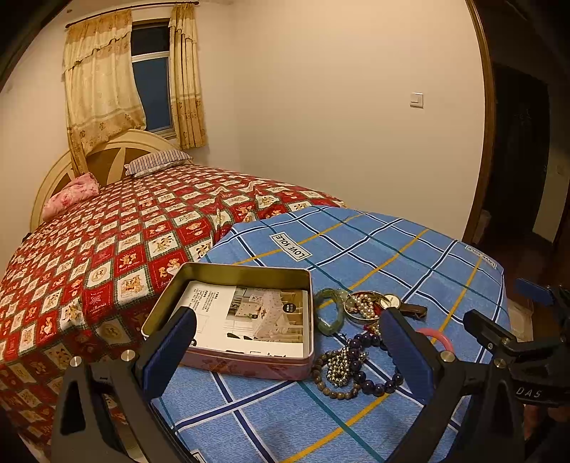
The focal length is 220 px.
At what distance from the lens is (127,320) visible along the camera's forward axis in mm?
351

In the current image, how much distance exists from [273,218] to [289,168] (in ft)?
5.091

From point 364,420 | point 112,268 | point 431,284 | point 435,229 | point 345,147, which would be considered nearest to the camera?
point 364,420

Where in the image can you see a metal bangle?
[363,306]

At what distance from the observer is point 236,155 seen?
8.034ft

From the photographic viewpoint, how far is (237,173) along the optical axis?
1.223 m

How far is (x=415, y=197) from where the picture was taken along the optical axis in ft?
3.969

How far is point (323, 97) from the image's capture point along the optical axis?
136.5 centimetres

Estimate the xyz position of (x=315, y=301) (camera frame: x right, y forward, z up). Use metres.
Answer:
(0.041, 0.308, -0.080)

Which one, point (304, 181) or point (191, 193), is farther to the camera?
point (304, 181)

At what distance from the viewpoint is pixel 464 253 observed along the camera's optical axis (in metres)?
0.364

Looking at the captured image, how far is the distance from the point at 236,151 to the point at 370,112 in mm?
1730

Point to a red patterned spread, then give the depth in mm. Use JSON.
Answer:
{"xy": [107, 249], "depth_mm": 473}

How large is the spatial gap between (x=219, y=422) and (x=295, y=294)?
0.703 feet

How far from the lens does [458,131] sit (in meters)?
0.823

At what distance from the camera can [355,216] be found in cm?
53.3

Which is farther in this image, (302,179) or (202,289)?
(302,179)

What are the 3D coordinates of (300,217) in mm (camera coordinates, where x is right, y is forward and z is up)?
(34, 537, 68)

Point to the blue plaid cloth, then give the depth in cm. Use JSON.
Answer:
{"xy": [374, 249], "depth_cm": 42.4}

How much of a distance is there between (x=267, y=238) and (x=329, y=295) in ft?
0.641

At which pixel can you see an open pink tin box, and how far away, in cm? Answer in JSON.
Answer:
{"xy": [246, 365], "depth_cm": 19.9}
